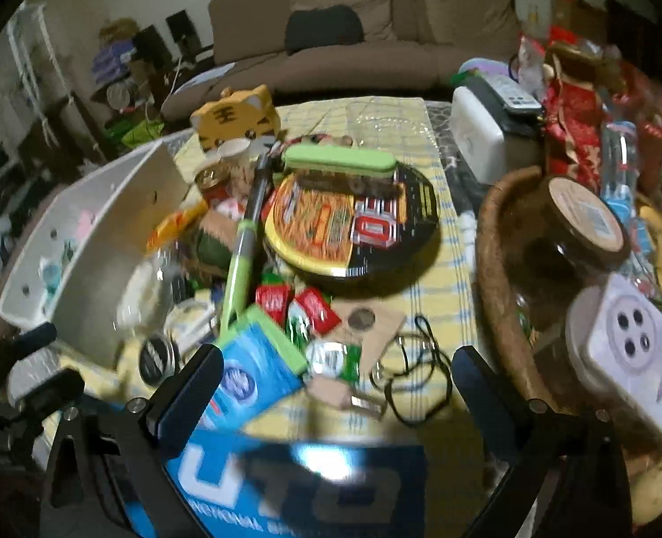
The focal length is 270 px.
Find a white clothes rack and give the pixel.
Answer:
(25, 62)

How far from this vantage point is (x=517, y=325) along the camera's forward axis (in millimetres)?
140

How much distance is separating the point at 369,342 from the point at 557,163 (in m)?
0.253

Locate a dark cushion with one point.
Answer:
(323, 28)

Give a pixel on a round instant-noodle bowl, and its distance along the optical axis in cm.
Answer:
[351, 222], 24.0 cm

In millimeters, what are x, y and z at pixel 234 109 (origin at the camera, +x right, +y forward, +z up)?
(-149, 353, 244)

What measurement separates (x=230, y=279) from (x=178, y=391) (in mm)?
178

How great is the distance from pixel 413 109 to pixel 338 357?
480mm

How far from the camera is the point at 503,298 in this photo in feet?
0.495

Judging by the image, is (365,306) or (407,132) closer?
(365,306)

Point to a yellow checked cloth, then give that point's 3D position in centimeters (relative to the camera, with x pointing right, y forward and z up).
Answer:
(383, 114), at (9.5, 44.7, 28.6)

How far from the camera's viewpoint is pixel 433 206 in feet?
0.767

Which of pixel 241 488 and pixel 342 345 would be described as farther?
pixel 342 345

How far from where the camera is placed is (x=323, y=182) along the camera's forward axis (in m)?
0.254

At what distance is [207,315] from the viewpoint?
0.827ft

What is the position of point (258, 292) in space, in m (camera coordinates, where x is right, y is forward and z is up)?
(-0.069, 0.255, -0.023)

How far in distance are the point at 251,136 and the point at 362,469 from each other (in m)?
0.446

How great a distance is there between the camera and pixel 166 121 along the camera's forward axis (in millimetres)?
1026

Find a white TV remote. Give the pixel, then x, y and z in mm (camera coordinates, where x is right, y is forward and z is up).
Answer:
[514, 95], at (211, 217, 202)

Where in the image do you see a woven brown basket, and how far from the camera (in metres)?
(498,266), 0.164 metres

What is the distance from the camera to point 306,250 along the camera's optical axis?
0.227 meters

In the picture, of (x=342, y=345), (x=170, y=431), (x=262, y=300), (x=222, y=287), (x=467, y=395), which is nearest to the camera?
(x=170, y=431)

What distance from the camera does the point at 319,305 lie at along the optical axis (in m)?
0.239
